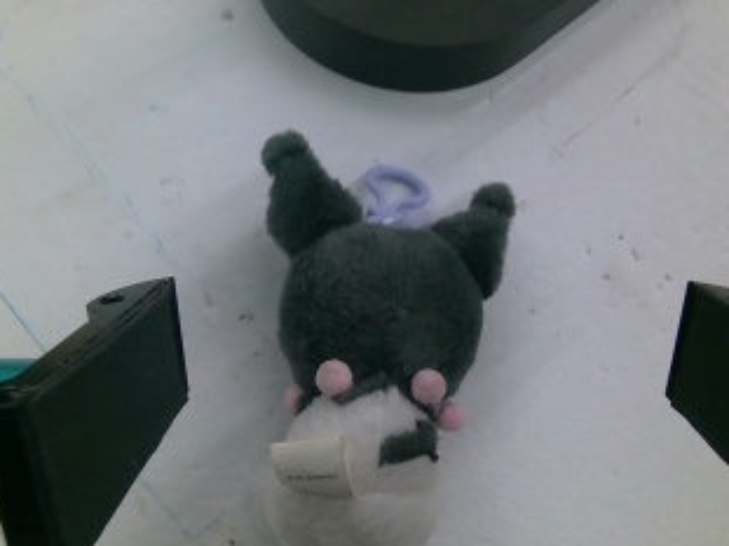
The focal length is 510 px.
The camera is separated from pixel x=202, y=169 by 20.9 cm.
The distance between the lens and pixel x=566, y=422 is 18.9 cm.
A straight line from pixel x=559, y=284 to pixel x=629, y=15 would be 15.8 cm long.
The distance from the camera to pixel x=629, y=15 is 25.7 cm.
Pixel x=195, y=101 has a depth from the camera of 21.8 cm.
